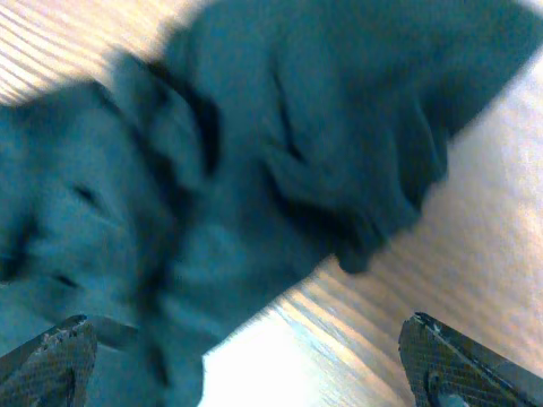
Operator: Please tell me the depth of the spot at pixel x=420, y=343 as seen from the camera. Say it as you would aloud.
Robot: nine centimetres
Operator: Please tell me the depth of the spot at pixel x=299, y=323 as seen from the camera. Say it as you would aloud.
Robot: twenty-two centimetres
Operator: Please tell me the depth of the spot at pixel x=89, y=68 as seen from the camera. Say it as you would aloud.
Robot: twenty-six centimetres
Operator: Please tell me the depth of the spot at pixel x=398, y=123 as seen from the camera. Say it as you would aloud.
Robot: twenty-one centimetres
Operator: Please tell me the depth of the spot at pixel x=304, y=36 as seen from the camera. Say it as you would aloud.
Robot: twenty-three centimetres
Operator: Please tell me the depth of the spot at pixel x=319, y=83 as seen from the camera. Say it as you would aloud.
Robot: twenty-two centimetres
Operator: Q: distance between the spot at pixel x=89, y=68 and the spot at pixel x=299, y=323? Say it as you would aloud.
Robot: twenty-three centimetres
